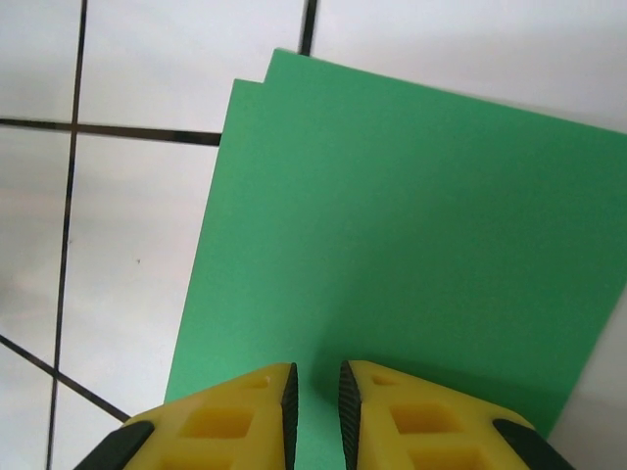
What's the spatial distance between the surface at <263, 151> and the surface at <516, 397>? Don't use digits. eighty-two millimetres
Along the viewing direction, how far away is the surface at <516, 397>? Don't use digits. seventy-six millimetres
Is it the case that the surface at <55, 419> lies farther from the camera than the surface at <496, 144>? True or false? true
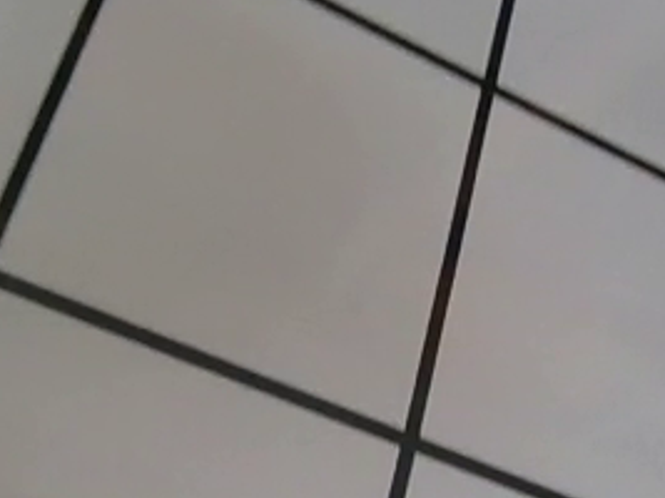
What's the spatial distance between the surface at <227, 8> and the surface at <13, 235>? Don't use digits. seventy-nine millimetres
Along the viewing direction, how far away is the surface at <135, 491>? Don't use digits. one hundred ninety millimetres
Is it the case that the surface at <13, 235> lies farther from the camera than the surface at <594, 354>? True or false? false
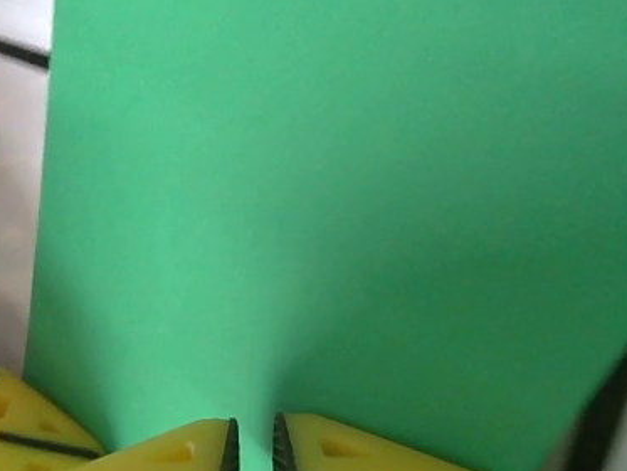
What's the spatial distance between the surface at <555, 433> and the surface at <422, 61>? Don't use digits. forty-one millimetres
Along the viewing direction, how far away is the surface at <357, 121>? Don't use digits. seventy-nine millimetres
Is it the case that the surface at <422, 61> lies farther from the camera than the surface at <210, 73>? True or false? false
